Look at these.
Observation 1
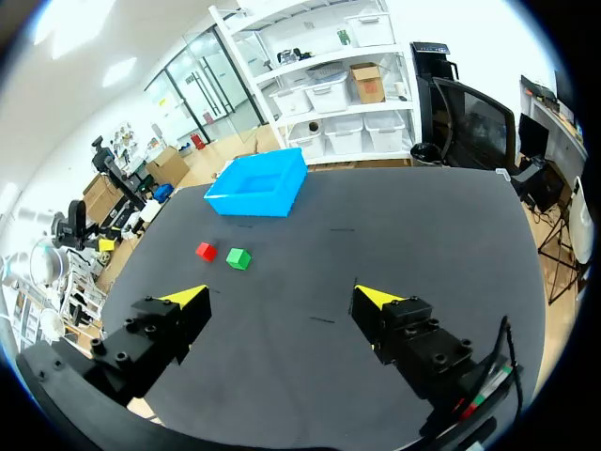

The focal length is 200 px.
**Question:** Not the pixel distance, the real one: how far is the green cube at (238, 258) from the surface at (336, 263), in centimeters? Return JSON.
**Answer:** {"estimate_cm": 17.3}

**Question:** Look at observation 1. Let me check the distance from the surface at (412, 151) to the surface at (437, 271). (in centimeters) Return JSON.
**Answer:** {"estimate_cm": 122.3}

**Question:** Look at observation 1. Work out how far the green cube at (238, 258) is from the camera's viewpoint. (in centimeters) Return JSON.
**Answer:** {"estimate_cm": 35.1}

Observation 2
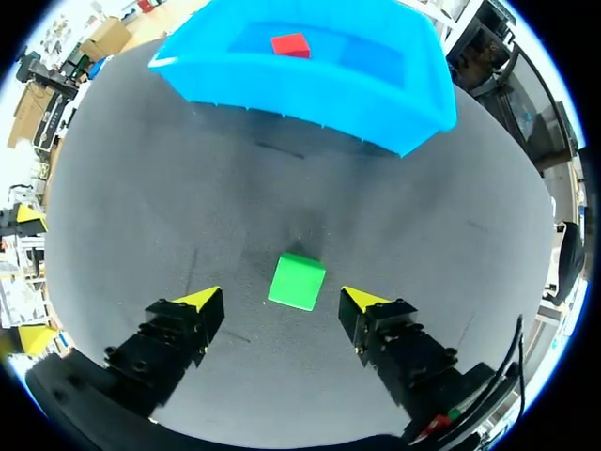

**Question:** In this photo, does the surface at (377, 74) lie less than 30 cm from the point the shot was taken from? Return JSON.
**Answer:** {"estimate": true}

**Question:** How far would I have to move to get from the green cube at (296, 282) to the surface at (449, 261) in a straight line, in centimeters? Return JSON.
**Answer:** {"estimate_cm": 13.9}

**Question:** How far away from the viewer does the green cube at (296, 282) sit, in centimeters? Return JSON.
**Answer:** {"estimate_cm": 11.5}

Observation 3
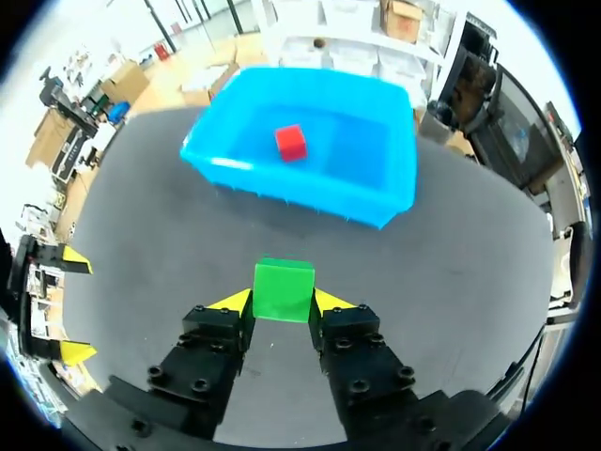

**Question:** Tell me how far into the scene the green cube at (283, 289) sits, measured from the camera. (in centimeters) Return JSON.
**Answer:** {"estimate_cm": 10.0}

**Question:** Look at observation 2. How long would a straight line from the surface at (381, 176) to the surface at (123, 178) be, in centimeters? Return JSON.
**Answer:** {"estimate_cm": 25.9}

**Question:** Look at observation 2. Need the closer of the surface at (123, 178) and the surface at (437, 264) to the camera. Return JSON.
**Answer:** {"estimate": "surface at (437, 264)"}

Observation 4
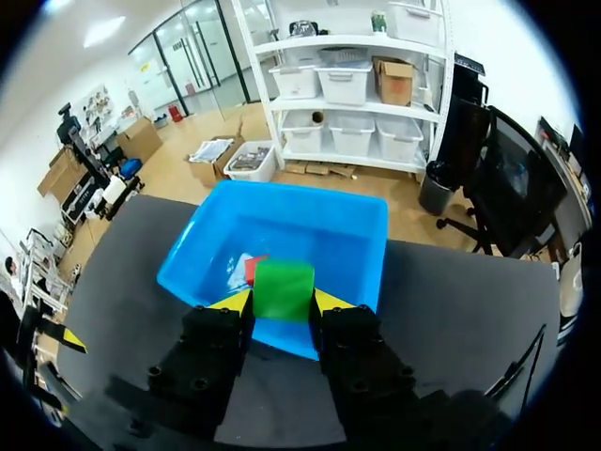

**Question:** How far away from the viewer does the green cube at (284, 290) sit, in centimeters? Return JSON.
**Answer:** {"estimate_cm": 10.4}

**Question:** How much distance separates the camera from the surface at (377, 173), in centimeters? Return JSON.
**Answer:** {"estimate_cm": 133.1}

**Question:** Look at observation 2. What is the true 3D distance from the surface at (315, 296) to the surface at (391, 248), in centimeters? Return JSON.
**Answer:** {"estimate_cm": 7.0}

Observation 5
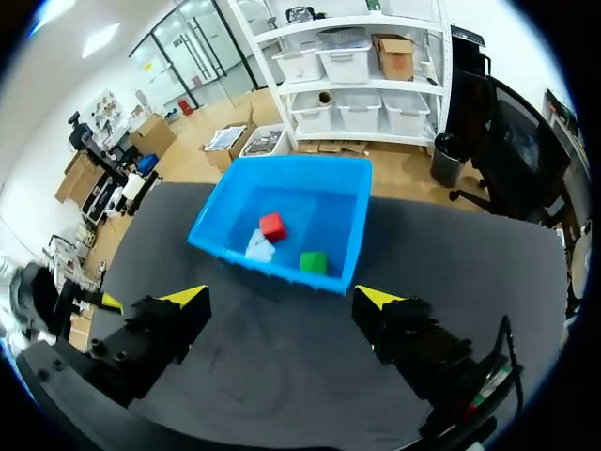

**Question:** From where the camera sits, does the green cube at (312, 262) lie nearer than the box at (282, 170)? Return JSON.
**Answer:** {"estimate": true}

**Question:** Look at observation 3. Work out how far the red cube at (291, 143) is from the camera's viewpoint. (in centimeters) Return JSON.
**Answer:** {"estimate_cm": 20.5}

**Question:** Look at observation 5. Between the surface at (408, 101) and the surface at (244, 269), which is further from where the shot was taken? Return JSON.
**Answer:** {"estimate": "surface at (408, 101)"}

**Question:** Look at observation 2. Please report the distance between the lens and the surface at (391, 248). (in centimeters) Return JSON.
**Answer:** {"estimate_cm": 13.7}

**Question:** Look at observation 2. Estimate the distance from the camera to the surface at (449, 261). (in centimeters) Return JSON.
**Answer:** {"estimate_cm": 13.1}

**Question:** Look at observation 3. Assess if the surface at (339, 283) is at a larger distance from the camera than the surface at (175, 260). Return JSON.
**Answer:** {"estimate": false}

